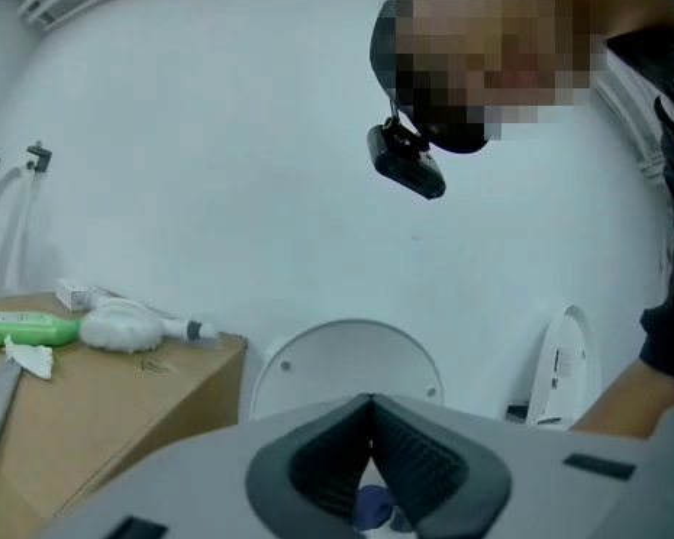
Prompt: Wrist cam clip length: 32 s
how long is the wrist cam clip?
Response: The clip is 32 s long.

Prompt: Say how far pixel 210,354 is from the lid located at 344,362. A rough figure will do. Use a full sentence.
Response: Going straight from pixel 210,354 to the lid located at 344,362 covers 0.31 m.

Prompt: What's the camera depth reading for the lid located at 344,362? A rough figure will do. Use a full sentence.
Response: The estimated depth of the lid located at 344,362 from the camera is 0.35 m.

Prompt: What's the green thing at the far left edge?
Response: It's a green plastic bottle lying on its side.

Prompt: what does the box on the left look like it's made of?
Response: It looks like brown cardboard.

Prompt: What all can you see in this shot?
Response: A cardboard box with a green bottle and a white fluffy brush on it, raised white toilet lids, a person in a dark cap with a device clipped on, and the gripper's jaws.

